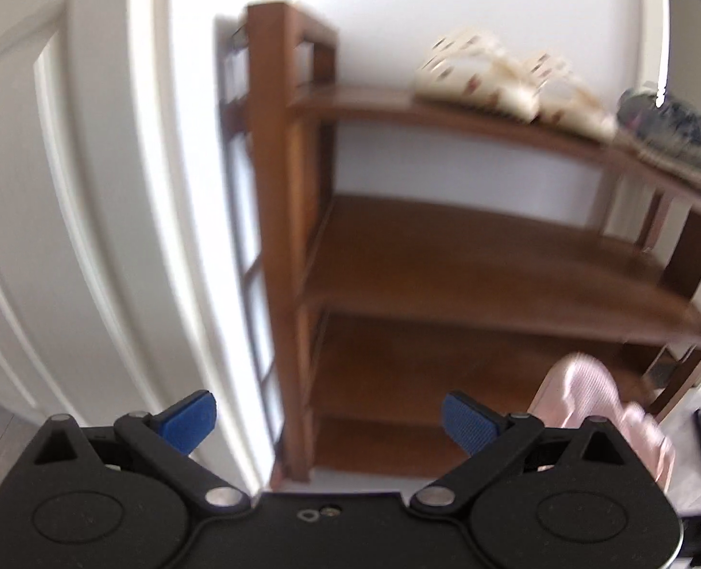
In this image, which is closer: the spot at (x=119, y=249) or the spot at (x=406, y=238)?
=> The spot at (x=119, y=249)
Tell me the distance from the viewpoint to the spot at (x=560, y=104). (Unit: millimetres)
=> 262 mm
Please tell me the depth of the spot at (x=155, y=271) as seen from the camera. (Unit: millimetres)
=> 264 mm
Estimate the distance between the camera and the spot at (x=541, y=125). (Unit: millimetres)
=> 274 mm
